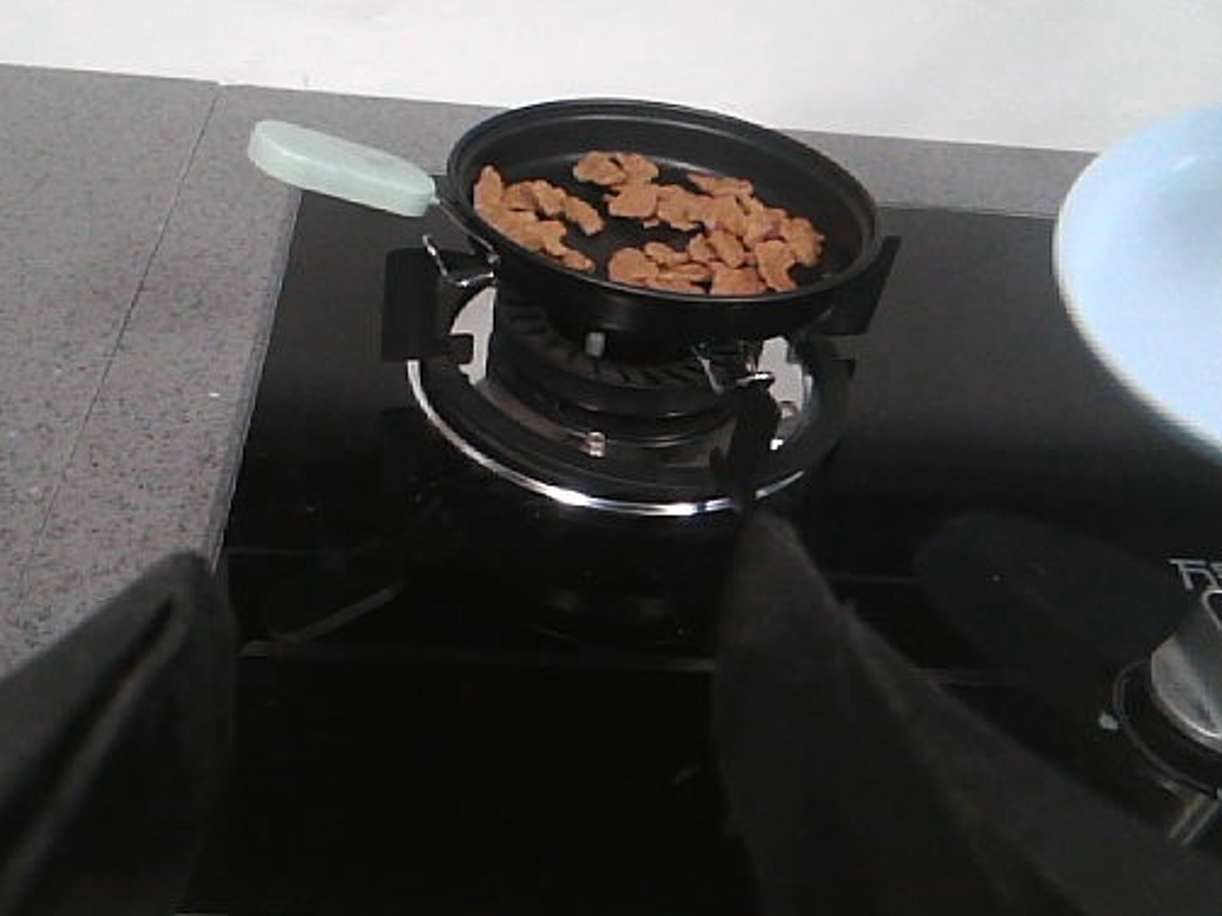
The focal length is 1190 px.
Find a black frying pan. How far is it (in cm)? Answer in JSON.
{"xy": [535, 139], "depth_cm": 49.7}
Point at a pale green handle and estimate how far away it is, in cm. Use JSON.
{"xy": [314, 161], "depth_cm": 37.5}
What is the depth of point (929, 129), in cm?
74.2
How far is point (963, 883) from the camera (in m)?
0.077
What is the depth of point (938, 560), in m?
0.427
